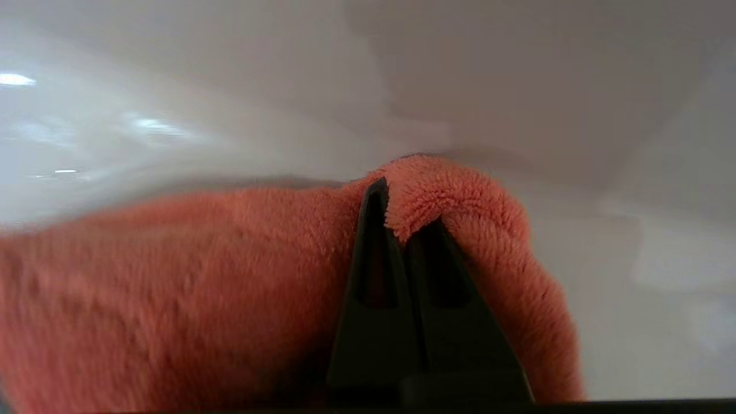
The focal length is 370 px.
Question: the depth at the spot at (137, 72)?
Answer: Approx. 11.5 cm.

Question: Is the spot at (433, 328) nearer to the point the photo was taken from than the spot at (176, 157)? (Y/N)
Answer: Y.

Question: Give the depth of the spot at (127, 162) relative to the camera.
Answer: Approx. 12.2 cm.

